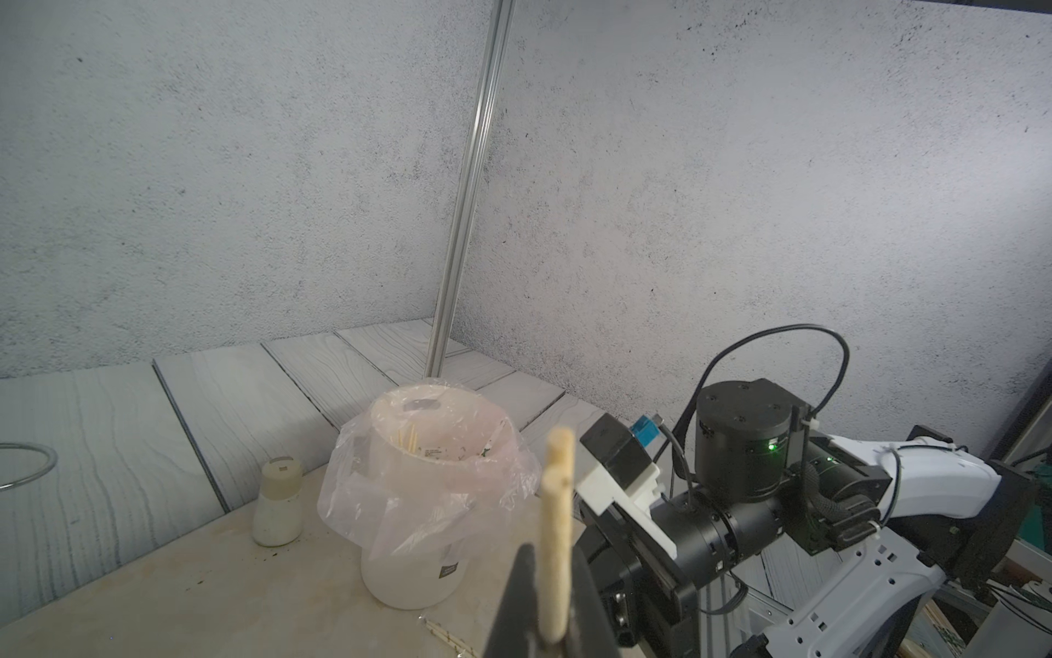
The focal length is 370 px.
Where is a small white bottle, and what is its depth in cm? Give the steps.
Position in the image: (279, 510)
Endpoints: (277, 457), (277, 545)
Span in pixels = 545 - 457 = 88 px
Real span ≈ 12.0 cm
Depth = focal length × real span / span in pixels = 370 × 12.0 / 88 = 50.5 cm
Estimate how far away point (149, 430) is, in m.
0.447
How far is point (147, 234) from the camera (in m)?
0.391
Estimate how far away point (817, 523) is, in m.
0.260
